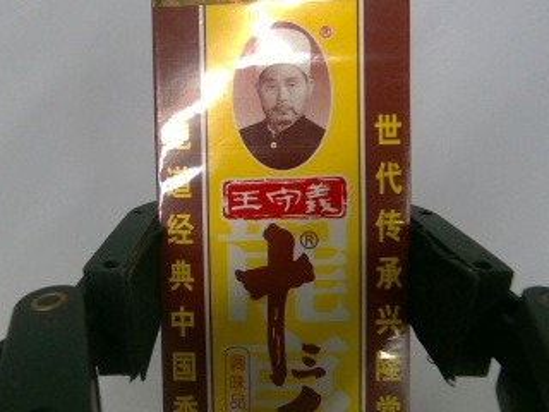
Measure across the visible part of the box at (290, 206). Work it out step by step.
Physical span ≈ 5.2 cm
Endpoints: (160, 206), (409, 206)
Apparent span = 409 - 160 = 249 px
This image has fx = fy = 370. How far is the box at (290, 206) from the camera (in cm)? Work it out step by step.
Distance from the camera = focal length × physical span / apparent span = 370 × 5.2 / 249 = 7.7 cm
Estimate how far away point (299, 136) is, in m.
0.08
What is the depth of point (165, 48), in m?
0.08
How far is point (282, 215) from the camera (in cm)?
7.8
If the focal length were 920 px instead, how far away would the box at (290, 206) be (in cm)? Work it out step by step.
Distance from the camera = focal length × physical span / apparent span = 920 × 5.2 / 249 = 19.2 cm
